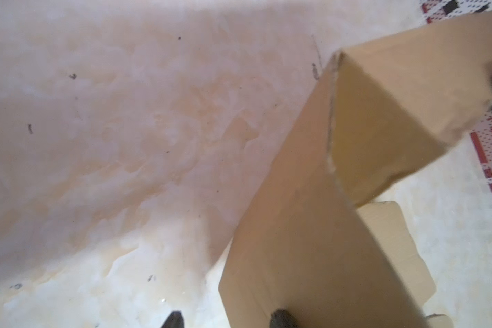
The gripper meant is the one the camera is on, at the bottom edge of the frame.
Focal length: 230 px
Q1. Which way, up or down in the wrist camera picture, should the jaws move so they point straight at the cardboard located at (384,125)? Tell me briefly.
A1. Nudge it up.

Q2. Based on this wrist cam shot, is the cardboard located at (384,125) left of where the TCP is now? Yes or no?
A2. no

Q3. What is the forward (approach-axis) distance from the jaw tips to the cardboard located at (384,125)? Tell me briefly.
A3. 0.024 m or so.

